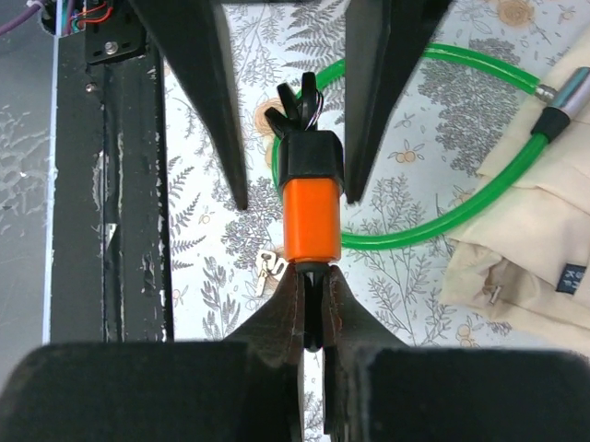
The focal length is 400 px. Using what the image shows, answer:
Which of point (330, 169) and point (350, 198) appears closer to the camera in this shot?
point (330, 169)

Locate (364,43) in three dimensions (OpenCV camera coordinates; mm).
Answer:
(22, -55, 122)

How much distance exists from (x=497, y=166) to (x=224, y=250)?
9.42 inches

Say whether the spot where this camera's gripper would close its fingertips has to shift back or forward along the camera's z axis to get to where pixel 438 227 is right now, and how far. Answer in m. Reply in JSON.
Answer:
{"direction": "forward", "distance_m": 0.145}

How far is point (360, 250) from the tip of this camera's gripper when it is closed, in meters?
0.19

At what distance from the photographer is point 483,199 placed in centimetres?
28.6

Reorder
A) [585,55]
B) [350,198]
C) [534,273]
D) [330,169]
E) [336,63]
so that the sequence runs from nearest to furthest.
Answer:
[330,169], [350,198], [534,273], [585,55], [336,63]

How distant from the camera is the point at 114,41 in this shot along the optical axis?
1.463 ft

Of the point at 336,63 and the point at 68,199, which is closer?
the point at 336,63

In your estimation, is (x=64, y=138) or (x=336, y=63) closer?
(x=336, y=63)

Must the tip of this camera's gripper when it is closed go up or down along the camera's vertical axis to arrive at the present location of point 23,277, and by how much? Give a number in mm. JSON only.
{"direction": "down", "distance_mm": 37}

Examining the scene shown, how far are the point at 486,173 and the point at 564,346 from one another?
13.6 cm

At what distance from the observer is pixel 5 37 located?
1.642 ft

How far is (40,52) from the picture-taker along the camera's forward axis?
1.573 ft

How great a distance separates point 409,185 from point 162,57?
298 mm

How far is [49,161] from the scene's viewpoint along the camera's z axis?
1.434ft

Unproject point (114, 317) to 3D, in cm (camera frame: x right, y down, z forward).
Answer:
(-16.6, 8.9, 37.6)

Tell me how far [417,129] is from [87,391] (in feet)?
1.15

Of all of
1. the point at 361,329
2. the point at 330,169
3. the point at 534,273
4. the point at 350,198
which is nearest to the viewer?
the point at 361,329

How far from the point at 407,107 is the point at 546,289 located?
18.9 centimetres

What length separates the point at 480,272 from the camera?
271mm

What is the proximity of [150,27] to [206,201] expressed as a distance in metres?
0.29

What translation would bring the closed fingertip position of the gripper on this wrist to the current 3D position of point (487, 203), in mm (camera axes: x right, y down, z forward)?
(134, -33, 137)

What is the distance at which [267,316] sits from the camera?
95mm

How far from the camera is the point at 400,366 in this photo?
3.2 cm

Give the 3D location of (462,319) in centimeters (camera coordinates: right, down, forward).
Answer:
(13.0, 7.7, 30.1)

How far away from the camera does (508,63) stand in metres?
0.31
